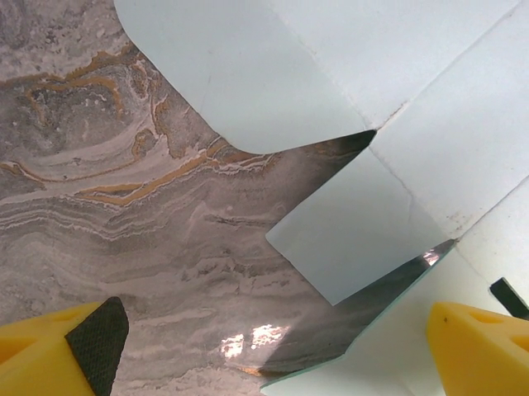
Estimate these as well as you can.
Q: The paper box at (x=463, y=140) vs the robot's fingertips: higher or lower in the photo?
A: The paper box at (x=463, y=140) is higher in the photo.
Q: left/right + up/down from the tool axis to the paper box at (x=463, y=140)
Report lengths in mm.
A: The horizontal and vertical correction to target the paper box at (x=463, y=140) is 55 mm to the right and 47 mm up.
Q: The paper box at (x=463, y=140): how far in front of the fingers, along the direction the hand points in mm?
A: The along-axis distance from the fingertips to the paper box at (x=463, y=140) works out to 23 mm.
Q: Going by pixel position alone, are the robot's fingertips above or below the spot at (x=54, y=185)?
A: The robot's fingertips appear below the spot at (x=54, y=185) in the photo.
